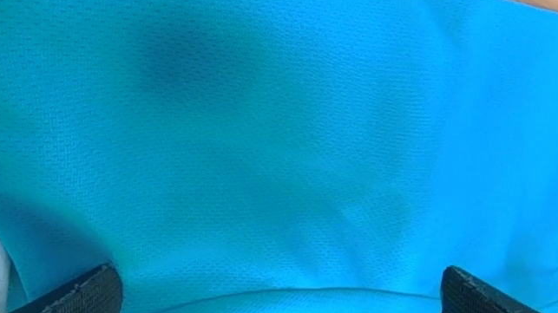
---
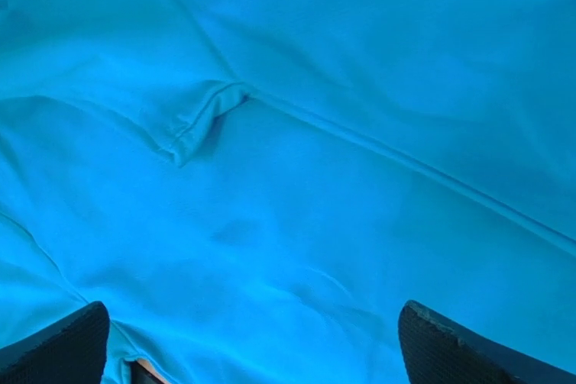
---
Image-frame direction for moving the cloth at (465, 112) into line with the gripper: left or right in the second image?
Left
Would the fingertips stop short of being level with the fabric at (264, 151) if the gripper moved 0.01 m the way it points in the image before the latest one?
Yes
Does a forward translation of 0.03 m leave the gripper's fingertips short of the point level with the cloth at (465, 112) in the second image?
Yes
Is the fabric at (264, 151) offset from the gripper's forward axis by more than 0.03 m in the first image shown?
No
